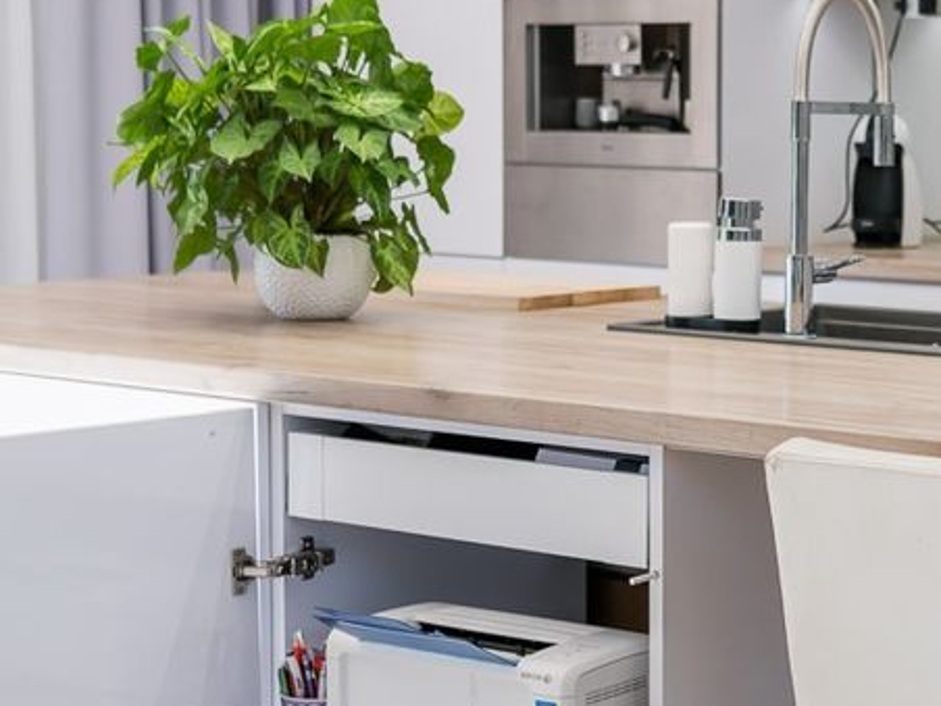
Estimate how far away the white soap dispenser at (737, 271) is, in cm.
291.2
